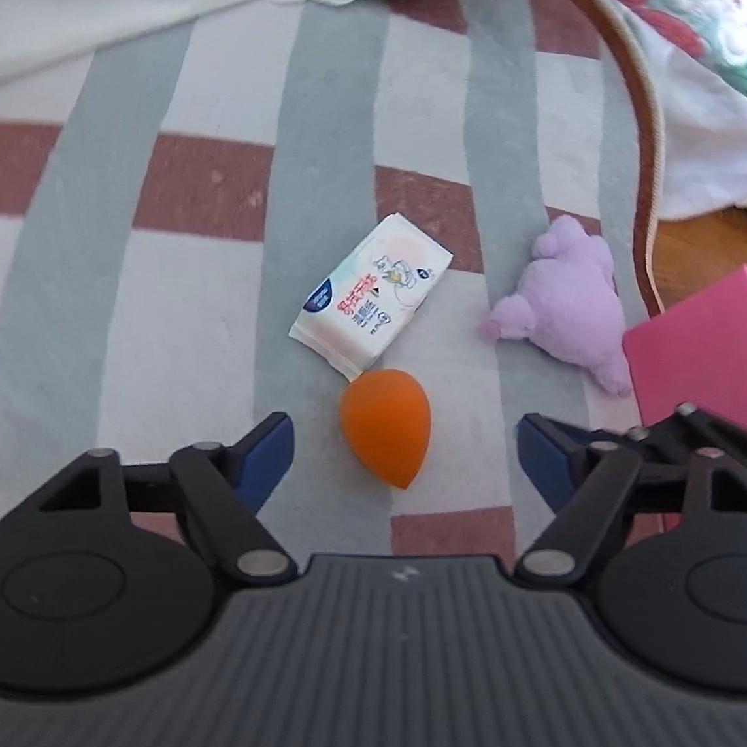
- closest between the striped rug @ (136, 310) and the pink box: The striped rug
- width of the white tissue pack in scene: 1.7 inches
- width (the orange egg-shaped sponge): 1.5 inches
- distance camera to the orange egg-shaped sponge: 7.8 inches
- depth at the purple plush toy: 10.4 inches
